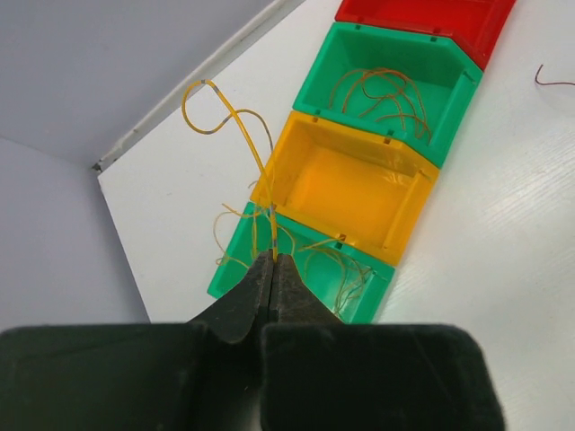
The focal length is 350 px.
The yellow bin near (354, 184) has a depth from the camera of 452 mm.
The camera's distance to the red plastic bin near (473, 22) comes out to 433 mm.
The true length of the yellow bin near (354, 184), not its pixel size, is 180 mm.
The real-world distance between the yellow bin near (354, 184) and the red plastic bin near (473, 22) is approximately 249 mm.
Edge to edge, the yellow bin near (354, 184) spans 118 mm.
